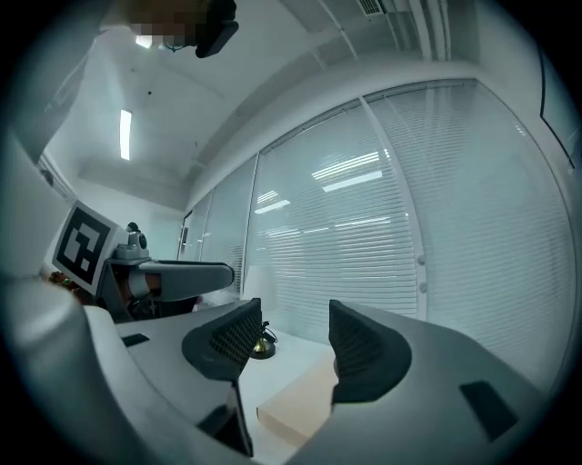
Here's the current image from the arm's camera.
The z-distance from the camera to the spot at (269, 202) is 103.1 cm.
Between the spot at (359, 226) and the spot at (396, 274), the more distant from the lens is the spot at (359, 226).
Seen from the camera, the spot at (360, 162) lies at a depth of 67.9 cm.
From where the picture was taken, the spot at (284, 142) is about 115.7 cm away.
